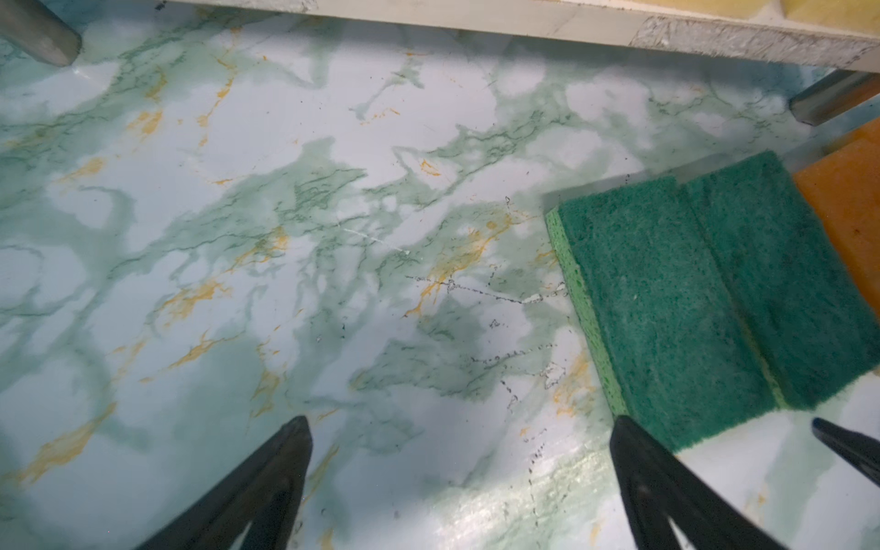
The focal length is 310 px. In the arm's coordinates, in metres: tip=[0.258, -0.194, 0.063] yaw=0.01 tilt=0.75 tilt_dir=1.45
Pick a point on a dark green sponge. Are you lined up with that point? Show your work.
Dark green sponge: pixel (811, 319)
Where the gripper would land if lowered vertically: (442, 404)
Error right in the picture: about 0.183 m
Error up in the picture: about 0.034 m
Picture right, in the arm's axes = (cos(yaw), sin(yaw)) = (cos(0.01), sin(0.01)) = (1.000, 0.010)
Picture up, in the arm's axes = (-sin(yaw), cos(yaw)) = (-0.010, 1.000)
Move = error right * picture right + error up * picture up = 0.183 * (1.000, 0.010) + 0.034 * (-0.010, 1.000) = (0.183, 0.036) m
Goal = tip + move = (0.258, -0.194) + (0.183, 0.036) = (0.441, -0.158) m
Distance to move = sqrt(0.183^2 + 0.036^2) = 0.187 m
Lined up (within 0.02 m)? 0.187 >= 0.02, so no
